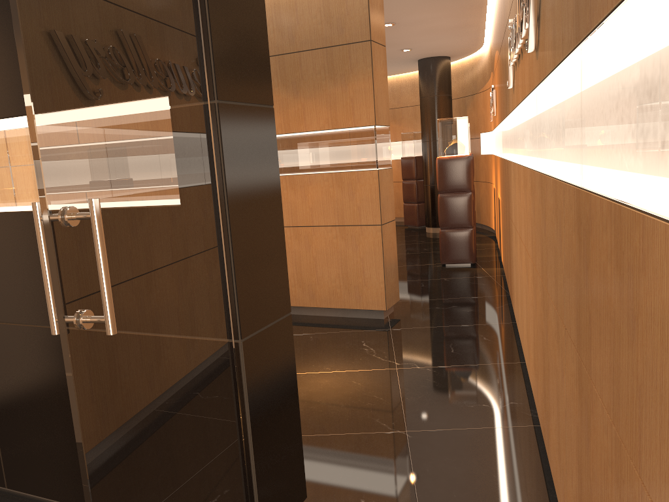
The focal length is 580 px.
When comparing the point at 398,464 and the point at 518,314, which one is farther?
the point at 518,314

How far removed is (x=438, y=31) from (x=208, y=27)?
726 centimetres

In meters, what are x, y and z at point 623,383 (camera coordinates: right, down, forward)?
(0.61, 0.28, 1.23)

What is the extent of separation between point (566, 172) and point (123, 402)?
5.06ft

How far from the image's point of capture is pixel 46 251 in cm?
135

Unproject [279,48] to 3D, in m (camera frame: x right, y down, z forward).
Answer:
(-0.52, -1.94, 5.55)

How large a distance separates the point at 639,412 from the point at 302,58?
4942 millimetres

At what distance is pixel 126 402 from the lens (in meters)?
1.51

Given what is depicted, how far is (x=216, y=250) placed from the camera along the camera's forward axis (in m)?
2.06

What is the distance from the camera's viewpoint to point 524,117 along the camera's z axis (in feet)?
11.5

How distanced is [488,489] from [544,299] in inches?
36.6

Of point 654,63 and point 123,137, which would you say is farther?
point 123,137

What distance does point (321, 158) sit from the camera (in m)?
5.58

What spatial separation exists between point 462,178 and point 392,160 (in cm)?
583

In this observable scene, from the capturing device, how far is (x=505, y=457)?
9.82ft

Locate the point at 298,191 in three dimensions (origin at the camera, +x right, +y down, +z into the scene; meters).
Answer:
(-0.36, -0.59, 5.74)

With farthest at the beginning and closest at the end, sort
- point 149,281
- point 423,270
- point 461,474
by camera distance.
point 423,270
point 461,474
point 149,281

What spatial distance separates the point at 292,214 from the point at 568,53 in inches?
164

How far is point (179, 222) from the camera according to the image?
1812mm

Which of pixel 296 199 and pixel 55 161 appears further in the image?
pixel 296 199

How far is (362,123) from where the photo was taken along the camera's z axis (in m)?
5.35

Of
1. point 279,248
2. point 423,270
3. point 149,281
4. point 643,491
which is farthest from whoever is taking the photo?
point 423,270

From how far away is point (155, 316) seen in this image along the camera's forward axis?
1.66 meters
